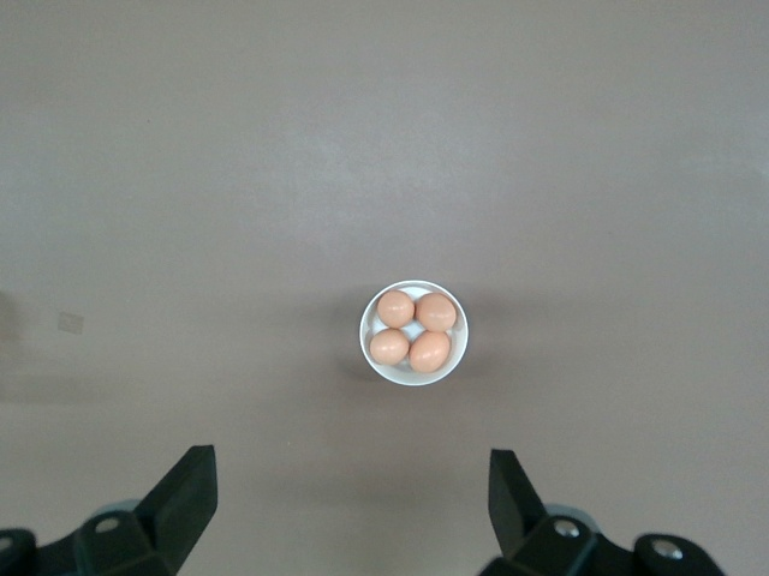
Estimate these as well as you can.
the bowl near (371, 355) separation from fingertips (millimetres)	358
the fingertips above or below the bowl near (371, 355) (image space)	below
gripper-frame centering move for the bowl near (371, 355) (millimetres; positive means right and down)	(-3, 55)
